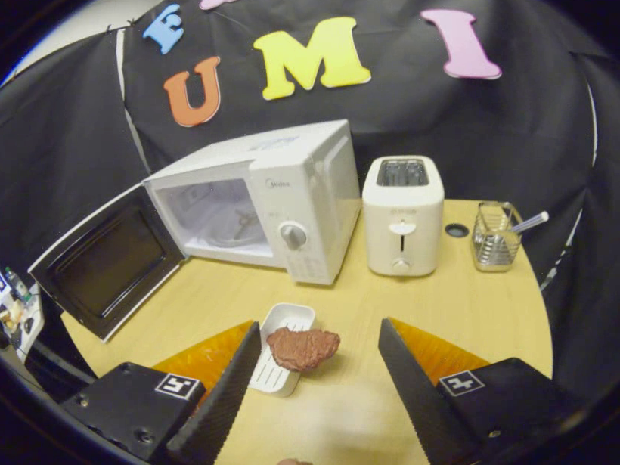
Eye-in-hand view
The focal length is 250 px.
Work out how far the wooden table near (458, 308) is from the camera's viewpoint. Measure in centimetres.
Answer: The camera is 31.7 centimetres from the wooden table near (458, 308).
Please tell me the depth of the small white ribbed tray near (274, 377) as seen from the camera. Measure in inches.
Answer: About 10.7 inches from the camera.
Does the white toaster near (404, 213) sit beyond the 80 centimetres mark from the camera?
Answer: no
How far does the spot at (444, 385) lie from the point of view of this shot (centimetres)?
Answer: I'd say 6.3 centimetres.
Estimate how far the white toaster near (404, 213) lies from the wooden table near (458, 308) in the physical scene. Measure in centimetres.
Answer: They're about 19.7 centimetres apart.
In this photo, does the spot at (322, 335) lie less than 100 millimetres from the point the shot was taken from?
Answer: no
